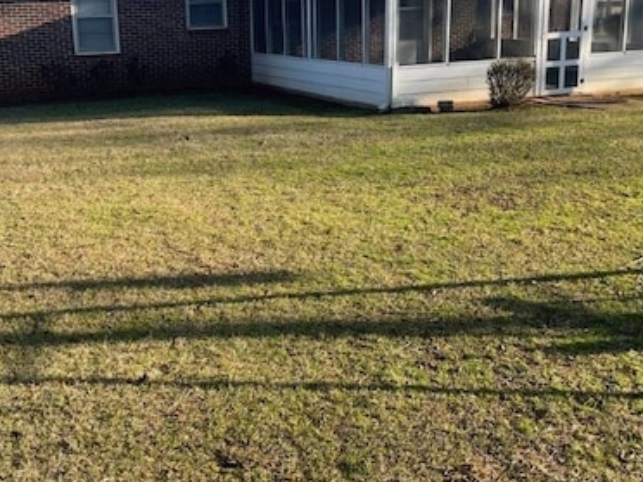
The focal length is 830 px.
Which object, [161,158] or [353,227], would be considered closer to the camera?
[353,227]

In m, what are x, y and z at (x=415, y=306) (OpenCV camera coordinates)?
(0.52, 0.36, 4.68)

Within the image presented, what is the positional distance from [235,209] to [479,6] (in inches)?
285

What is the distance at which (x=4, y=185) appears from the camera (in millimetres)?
7754

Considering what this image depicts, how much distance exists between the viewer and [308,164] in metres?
8.60

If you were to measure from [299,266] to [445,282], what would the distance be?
0.92 metres

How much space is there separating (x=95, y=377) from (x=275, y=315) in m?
1.12

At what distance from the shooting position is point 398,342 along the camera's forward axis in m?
4.20

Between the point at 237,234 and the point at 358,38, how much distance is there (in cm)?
739

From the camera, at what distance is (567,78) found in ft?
44.4

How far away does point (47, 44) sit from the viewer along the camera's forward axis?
14449mm

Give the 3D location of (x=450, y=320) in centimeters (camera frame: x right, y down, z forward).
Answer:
(67, 42, 449)

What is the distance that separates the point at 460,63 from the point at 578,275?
26.1ft

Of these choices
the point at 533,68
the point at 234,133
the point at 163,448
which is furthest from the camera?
the point at 533,68

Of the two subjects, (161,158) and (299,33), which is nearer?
(161,158)

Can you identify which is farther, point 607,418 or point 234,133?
point 234,133

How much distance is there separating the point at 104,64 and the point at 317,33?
13.5 feet

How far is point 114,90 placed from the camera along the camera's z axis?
15204mm

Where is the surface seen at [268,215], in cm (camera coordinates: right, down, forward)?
(-42, -21, 660)

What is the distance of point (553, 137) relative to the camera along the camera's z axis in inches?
397

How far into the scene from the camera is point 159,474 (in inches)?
121

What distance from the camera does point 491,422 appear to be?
347cm

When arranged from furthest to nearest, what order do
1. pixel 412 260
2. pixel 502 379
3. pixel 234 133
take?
pixel 234 133 → pixel 412 260 → pixel 502 379
